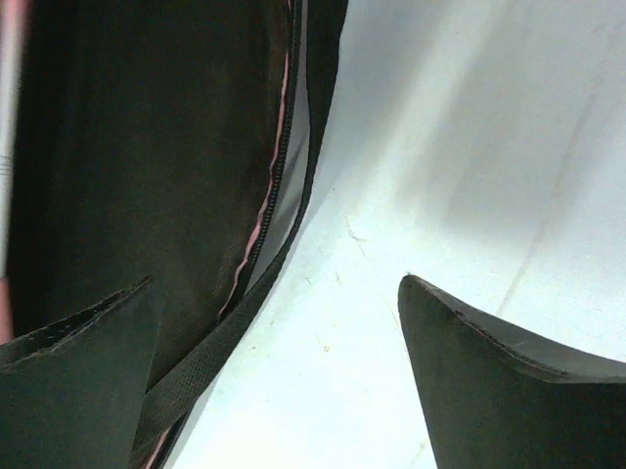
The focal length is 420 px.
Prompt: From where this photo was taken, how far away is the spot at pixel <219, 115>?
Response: 7.4 inches

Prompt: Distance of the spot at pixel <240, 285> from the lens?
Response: 7.6 inches

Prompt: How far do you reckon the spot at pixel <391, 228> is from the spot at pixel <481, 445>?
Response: 3.9 inches

